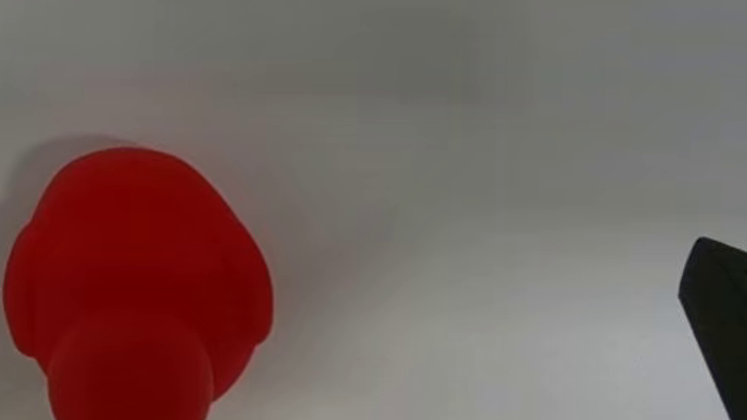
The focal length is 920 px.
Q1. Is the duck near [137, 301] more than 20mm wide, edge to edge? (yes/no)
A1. Yes

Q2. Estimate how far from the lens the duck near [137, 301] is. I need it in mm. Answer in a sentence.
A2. The duck near [137, 301] has a depth from the camera of 149mm.

